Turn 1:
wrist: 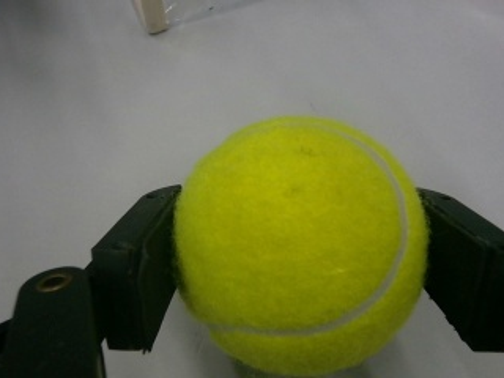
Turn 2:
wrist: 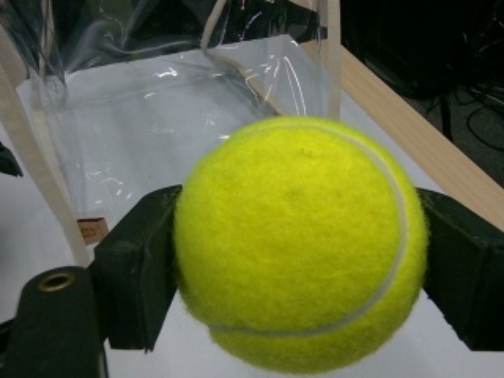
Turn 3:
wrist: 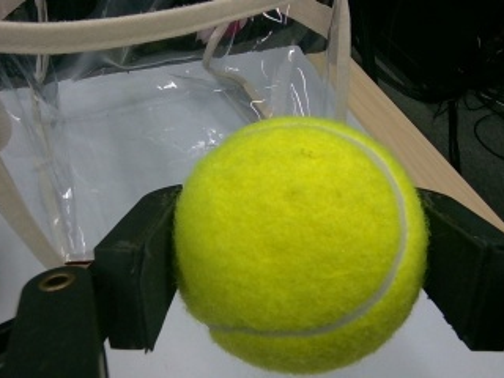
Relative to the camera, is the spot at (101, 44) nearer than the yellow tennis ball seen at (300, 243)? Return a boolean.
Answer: False
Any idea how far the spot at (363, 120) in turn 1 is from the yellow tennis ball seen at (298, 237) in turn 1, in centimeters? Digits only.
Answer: 9.7
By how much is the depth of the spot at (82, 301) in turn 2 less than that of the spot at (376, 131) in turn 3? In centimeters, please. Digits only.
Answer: 39.7
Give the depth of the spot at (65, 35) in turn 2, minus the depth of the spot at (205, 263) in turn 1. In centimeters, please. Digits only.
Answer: 27.0
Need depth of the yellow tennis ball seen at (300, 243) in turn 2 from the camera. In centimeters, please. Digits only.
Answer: 7.0
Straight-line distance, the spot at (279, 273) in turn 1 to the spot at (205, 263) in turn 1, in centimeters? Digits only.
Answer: 1.7
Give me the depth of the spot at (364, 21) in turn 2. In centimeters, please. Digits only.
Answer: 141.0
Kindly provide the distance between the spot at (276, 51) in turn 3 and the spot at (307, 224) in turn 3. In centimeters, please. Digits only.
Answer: 46.3
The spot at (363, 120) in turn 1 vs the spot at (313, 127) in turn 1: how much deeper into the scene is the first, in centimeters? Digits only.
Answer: 6.7
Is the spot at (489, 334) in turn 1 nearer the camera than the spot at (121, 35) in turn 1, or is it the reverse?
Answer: spot at (489, 334) in turn 1
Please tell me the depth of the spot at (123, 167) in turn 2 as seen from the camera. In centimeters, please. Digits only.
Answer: 34.4
